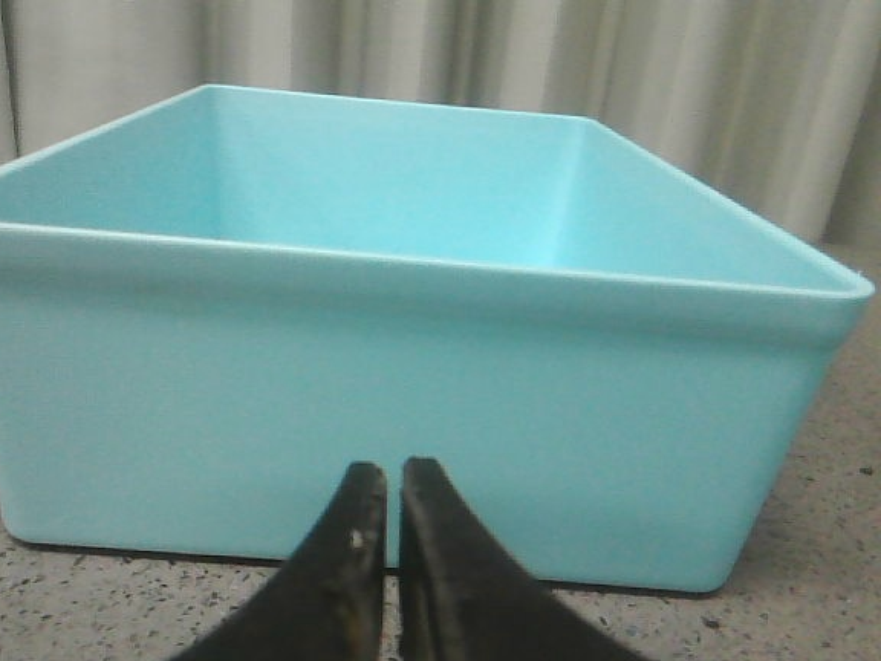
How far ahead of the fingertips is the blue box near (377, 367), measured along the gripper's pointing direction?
8.0 cm.
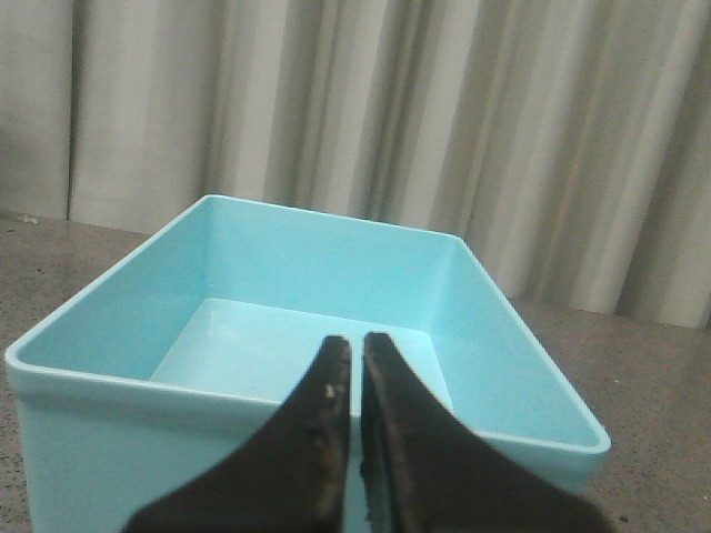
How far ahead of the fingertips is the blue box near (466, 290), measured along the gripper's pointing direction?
29.9 cm.
